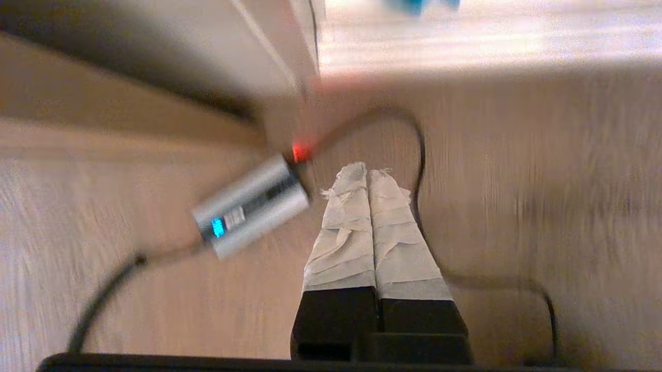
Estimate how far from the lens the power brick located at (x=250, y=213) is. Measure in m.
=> 0.672 m
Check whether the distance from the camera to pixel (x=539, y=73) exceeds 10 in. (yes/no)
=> yes
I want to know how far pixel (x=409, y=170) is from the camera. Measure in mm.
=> 690 mm
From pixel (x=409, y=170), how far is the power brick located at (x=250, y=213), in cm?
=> 33.6 cm
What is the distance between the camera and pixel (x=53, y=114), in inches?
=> 8.4 in
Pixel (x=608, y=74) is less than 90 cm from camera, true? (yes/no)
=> yes
